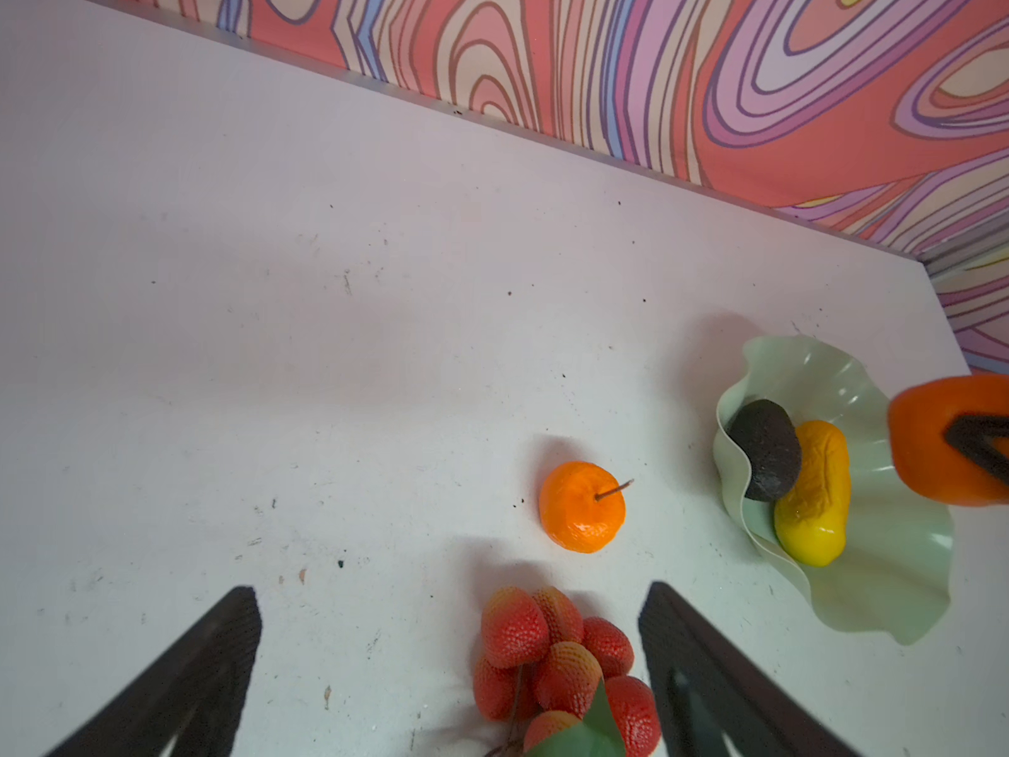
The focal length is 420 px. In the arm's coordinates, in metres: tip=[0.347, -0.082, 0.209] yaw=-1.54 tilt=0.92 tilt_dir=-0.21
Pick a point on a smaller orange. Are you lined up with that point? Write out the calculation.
Smaller orange: at (581, 503)
Going straight down, the gripper lands at: (348, 589)
Error right in the picture ≈ 0.149 m
Error up in the picture ≈ 0.048 m
Picture right, in the arm's axes = (cos(yaw), sin(yaw)) = (cos(-1.54), sin(-1.54)) = (0.031, -1.000)
Picture up, in the arm's axes = (-sin(yaw), cos(yaw)) = (1.000, 0.031)
Move = error right · picture right + error up · picture up = 0.149 · (0.031, -1.000) + 0.048 · (1.000, 0.031) = (0.053, -0.148) m
New position = tip + move = (0.347, -0.082) + (0.053, -0.148) = (0.400, -0.230) m
Length of the move = √(0.053² + (-0.148)²) = 0.157 m
Lined up (within 0.02 m)? 0.157 ≥ 0.02, so no
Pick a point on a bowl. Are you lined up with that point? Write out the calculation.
Bowl: at (884, 587)
Going straight down, the gripper lands at: (348, 589)
Error right in the picture ≈ 0.415 m
Error up in the picture ≈ -0.005 m
Picture right, in the arm's axes = (cos(yaw), sin(yaw)) = (cos(-1.54), sin(-1.54)) = (0.031, -1.000)
Picture up, in the arm's axes = (-sin(yaw), cos(yaw)) = (1.000, 0.031)
Move = error right · picture right + error up · picture up = 0.415 · (0.031, -1.000) + (-0.005) · (1.000, 0.031) = (0.008, -0.415) m
New position = tip + move = (0.347, -0.082) + (0.008, -0.415) = (0.355, -0.497) m
Length of the move = √(0.008² + (-0.415)²) = 0.415 m
Lined up (within 0.02 m)? 0.415 ≥ 0.02, so no
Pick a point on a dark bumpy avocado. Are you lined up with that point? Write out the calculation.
Dark bumpy avocado: at (762, 429)
Going straight down, the gripper lands at: (348, 589)
Error right in the picture ≈ 0.329 m
Error up in the picture ≈ 0.109 m
Picture right, in the arm's axes = (cos(yaw), sin(yaw)) = (cos(-1.54), sin(-1.54)) = (0.031, -1.000)
Picture up, in the arm's axes = (-sin(yaw), cos(yaw)) = (1.000, 0.031)
Move = error right · picture right + error up · picture up = 0.329 · (0.031, -1.000) + 0.109 · (1.000, 0.031) = (0.119, -0.326) m
New position = tip + move = (0.347, -0.082) + (0.119, -0.326) = (0.466, -0.408) m
Length of the move = √(0.119² + (-0.326)²) = 0.347 m
Lined up (within 0.02 m)? 0.347 ≥ 0.02, so no
